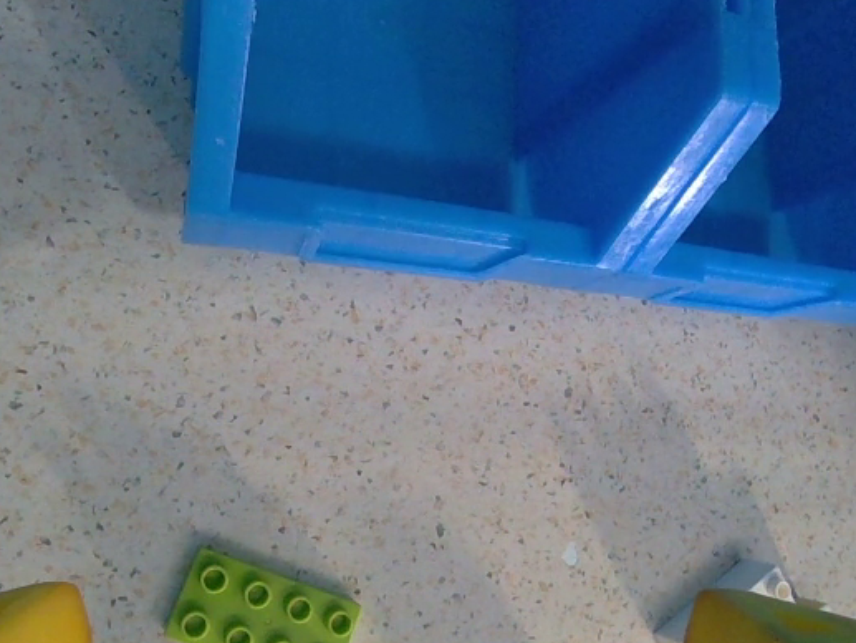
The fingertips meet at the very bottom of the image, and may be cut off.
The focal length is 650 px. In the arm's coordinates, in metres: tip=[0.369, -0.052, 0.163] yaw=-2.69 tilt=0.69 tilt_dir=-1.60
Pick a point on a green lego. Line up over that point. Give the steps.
Green lego: pixel (264, 617)
Where the gripper would land: (238, 530)
Gap right in the picture ~ 0.008 m
Gap up in the picture ~ -0.029 m
Picture right, in the arm's axes = (cos(yaw), sin(yaw)) = (cos(-2.69), sin(-2.69)) = (-0.900, -0.436)
Picture up, in the arm's axes = (-sin(yaw), cos(yaw)) = (0.436, -0.900)
Move = gap right * picture right + gap up * picture up = 0.008 * (-0.900, -0.436) + (-0.029) * (0.436, -0.900) = (-0.020, 0.023) m
Target = tip + move = (0.369, -0.052) + (-0.020, 0.023) = (0.349, -0.029) m
Length of the move = sqrt((-0.020)**2 + 0.023**2) = 0.030 m
Lined up before the move (within 0.02 m)? 0.030 >= 0.02, so no
